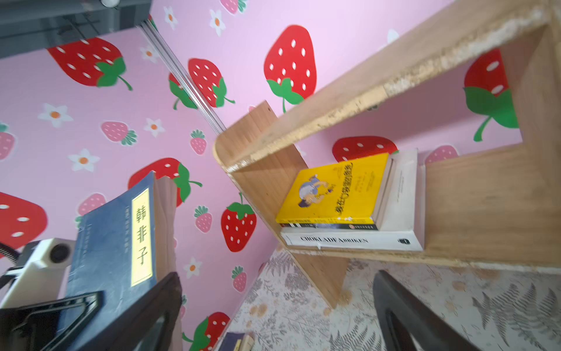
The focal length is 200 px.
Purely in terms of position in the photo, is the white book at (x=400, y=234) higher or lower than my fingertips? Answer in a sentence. In the photo, the white book at (x=400, y=234) appears higher than the fingertips.
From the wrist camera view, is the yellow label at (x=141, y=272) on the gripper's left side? Yep.
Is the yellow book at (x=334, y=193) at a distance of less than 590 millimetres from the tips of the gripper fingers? Yep.
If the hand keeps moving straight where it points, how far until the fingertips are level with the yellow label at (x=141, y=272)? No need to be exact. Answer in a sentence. Counting only the direction the gripper points, the yellow label at (x=141, y=272) is ahead of the jaw tips by 72 millimetres.
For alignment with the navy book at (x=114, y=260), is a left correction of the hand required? Yep.
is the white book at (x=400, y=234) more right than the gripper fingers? Yep.
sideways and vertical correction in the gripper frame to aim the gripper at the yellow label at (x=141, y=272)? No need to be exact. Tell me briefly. You'd move 134 millimetres to the left and 84 millimetres down.
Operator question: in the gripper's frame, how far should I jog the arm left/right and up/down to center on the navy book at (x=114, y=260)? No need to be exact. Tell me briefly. It's 176 millimetres to the left and 89 millimetres down.
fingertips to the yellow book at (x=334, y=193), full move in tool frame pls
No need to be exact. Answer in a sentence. Go 109 millimetres to the right, 111 millimetres down and 248 millimetres forward.
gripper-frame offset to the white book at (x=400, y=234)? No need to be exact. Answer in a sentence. It's 164 millimetres to the right, 98 millimetres down and 132 millimetres forward in the gripper's frame.
